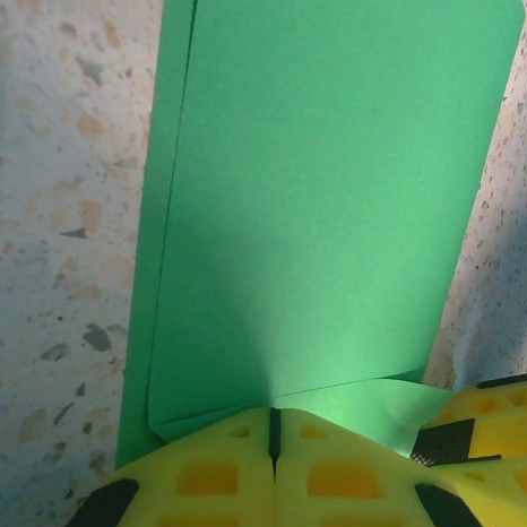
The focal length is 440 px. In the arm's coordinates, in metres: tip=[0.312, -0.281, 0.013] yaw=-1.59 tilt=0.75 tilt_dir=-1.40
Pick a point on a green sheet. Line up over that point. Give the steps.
Green sheet: at (324, 129)
Where the gripper would land: (266, 425)
Offset right in the image ≈ 0.014 m
Offset up in the image ≈ 0.061 m
Image right, in the arm's axes = (cos(yaw), sin(yaw)) = (cos(-1.59), sin(-1.59)) = (-0.019, -1.000)
Image up, in the arm's axes = (-sin(yaw), cos(yaw)) = (1.000, -0.019)
Move = offset right · image right + offset up · image up = 0.014 · (-0.019, -1.000) + 0.061 · (1.000, -0.019) = (0.061, -0.015) m
Target = tip + move = (0.312, -0.281) + (0.061, -0.015) = (0.373, -0.296) m
Distance to move = √(0.061² + (-0.015)²) = 0.063 m
Lined up already (within 0.02 m)? 0.063 ≥ 0.02, so no
